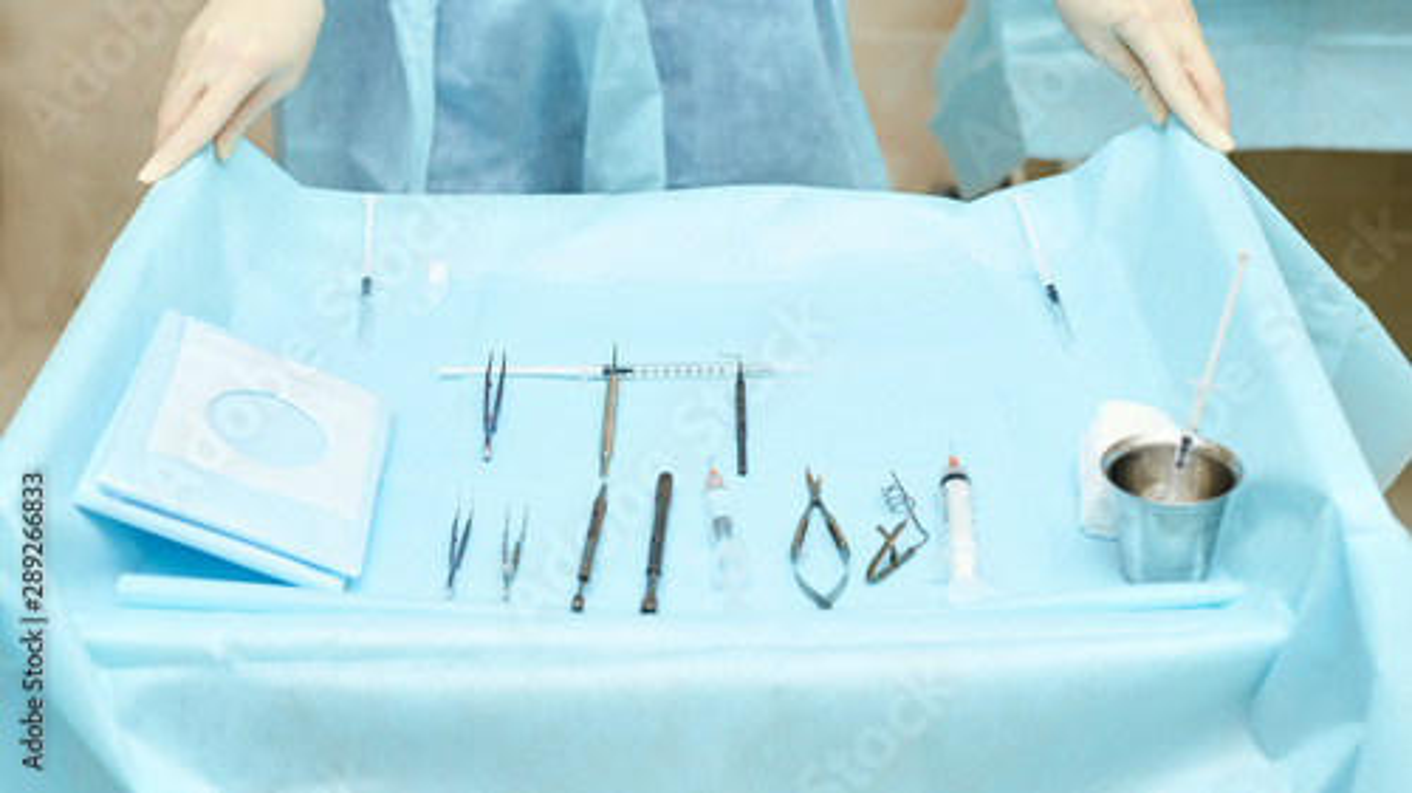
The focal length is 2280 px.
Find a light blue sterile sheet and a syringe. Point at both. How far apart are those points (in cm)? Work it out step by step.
Light blue sterile sheet: at (241, 455), depth ≈ 109.5 cm
Syringe: at (639, 371), depth ≈ 122.4 cm
Difference in the image plane ≈ 19.2 cm
Depth difference = 122.4 - 109.5 = 12.9 cm
Straight-line distance = √(difference in the image plane² + depth difference²) = √(19.2² + 12.9²) = 23.1 cm
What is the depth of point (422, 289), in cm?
129.3
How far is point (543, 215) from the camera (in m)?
1.353
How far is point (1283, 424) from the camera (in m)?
1.053
